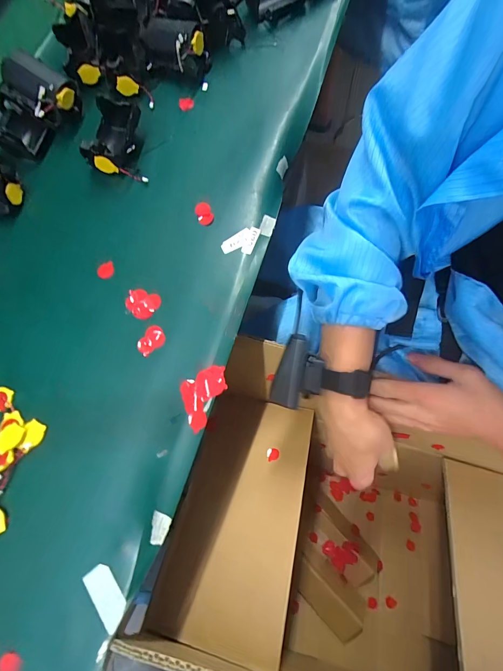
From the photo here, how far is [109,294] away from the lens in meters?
0.314

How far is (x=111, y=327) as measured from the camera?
0.305 meters

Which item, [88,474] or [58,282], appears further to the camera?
[58,282]

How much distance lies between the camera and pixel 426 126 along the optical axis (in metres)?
0.228

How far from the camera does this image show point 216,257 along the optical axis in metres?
0.322

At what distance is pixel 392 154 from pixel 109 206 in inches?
10.90

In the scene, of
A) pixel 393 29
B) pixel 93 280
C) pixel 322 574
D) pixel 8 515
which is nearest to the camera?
pixel 8 515

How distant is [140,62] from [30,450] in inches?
17.46

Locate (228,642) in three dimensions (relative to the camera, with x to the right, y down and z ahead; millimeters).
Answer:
(-22, 298, 314)

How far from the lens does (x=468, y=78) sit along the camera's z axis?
20.1 cm

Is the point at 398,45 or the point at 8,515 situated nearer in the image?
the point at 8,515

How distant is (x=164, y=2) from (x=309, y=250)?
36.6 centimetres

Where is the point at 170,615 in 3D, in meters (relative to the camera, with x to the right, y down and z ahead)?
(-0.082, 0.285, 0.329)

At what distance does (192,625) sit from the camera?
325mm

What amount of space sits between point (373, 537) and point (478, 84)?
2.147 feet

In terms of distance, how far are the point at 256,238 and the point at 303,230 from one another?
23.1 centimetres

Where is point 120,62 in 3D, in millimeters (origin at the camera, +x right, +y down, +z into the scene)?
(-144, -299, 355)

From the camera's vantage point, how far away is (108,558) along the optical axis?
0.816 ft

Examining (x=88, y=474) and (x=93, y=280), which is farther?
(x=93, y=280)

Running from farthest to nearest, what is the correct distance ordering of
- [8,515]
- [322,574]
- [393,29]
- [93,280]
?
1. [393,29]
2. [322,574]
3. [93,280]
4. [8,515]

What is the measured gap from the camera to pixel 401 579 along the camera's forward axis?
547 mm

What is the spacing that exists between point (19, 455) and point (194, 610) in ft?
0.778

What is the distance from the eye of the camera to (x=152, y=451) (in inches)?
10.55
